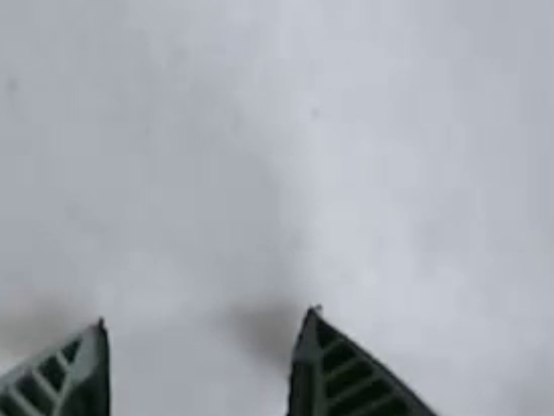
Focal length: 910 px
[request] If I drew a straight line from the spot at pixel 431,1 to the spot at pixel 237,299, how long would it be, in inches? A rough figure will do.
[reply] I'd say 2 inches.
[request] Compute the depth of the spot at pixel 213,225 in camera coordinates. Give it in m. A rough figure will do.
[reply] The spot at pixel 213,225 sits about 0.13 meters away.
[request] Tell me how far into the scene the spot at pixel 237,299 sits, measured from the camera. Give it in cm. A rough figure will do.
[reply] Looks like 13 centimeters.
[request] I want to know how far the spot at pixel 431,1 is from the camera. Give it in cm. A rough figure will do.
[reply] The spot at pixel 431,1 sits about 13 centimeters away.
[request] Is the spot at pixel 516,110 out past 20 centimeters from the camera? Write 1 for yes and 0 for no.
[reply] 0
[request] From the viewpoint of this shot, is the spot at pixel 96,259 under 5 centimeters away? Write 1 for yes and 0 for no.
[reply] 0
